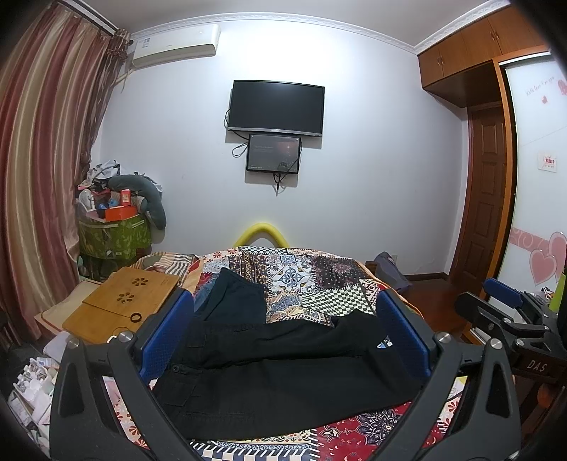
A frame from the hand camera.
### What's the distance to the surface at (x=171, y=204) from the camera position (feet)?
5.5 ft.

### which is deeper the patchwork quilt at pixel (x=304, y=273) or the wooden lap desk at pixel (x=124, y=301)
The patchwork quilt.

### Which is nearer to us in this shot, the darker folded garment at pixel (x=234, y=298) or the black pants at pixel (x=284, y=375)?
The black pants.

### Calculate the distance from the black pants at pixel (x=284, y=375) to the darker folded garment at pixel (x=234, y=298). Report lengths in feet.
1.3 ft.

